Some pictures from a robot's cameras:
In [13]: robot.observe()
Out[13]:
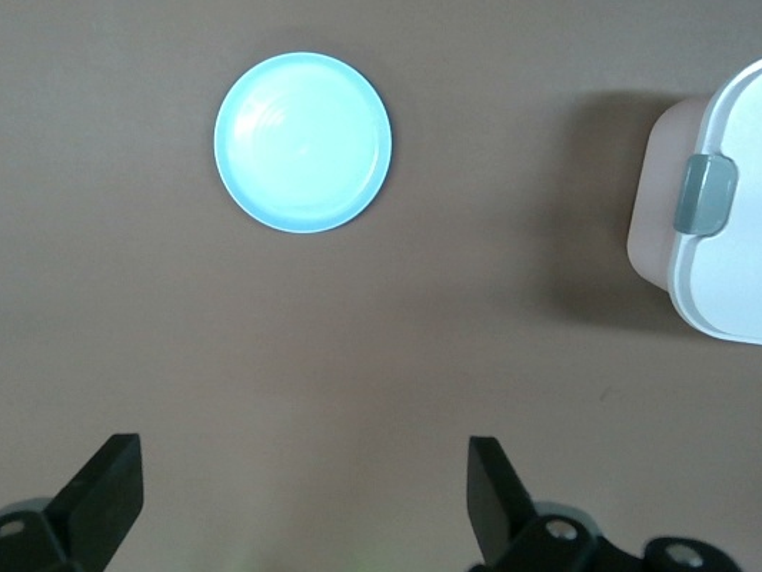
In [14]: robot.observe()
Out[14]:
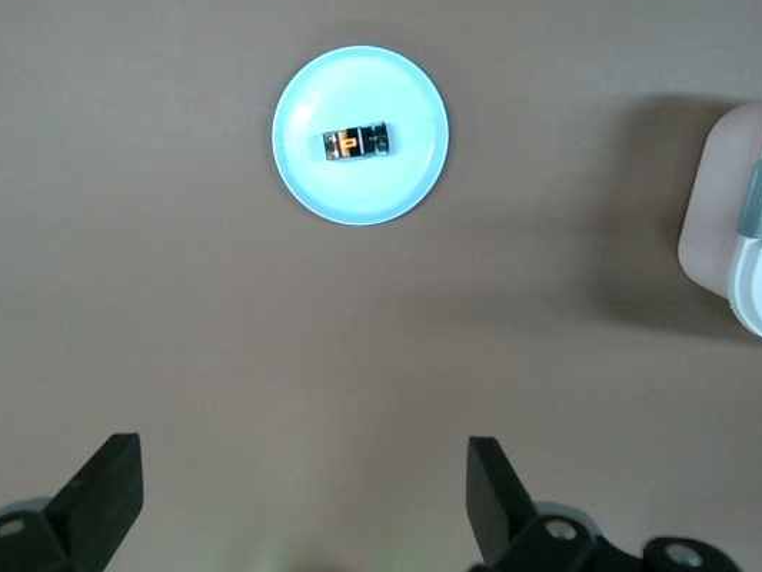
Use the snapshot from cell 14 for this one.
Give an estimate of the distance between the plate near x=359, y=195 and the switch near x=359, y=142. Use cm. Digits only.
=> 6.4
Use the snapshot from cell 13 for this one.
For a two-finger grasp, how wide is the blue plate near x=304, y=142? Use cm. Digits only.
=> 18.6
